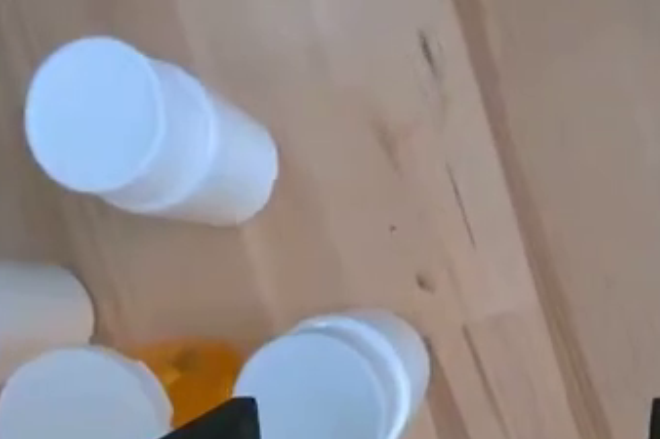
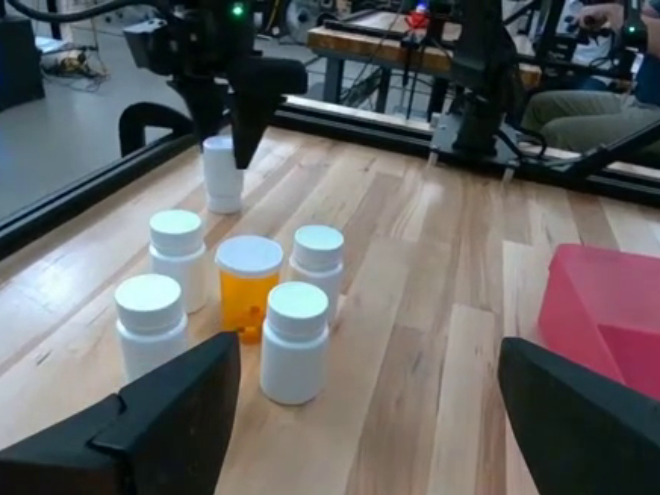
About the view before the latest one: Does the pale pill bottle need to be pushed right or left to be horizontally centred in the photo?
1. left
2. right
2
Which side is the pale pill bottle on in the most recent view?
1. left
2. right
1
